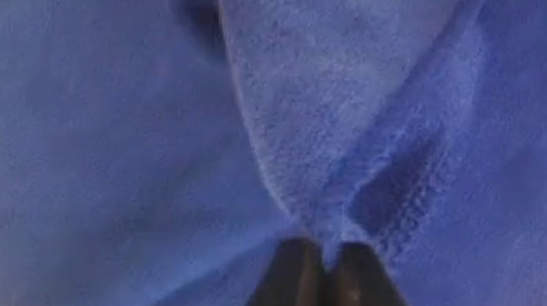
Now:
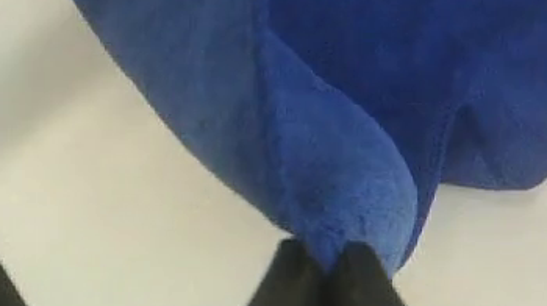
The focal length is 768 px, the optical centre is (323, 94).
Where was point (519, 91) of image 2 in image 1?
out of view
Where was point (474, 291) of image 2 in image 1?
out of view
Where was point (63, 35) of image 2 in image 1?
out of view
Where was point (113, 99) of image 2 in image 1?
out of view
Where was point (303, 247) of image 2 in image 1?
on the gripper
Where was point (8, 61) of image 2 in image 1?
out of view
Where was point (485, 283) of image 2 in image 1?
out of view
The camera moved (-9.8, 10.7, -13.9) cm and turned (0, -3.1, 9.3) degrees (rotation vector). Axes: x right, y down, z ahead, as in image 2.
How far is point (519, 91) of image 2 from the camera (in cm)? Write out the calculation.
Same point in image 1: out of view, so can't triangulate
Depth by eye: about 37.0 cm
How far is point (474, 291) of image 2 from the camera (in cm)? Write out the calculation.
Same point in image 1: out of view, so can't triangulate
Depth by eye: about 35.6 cm
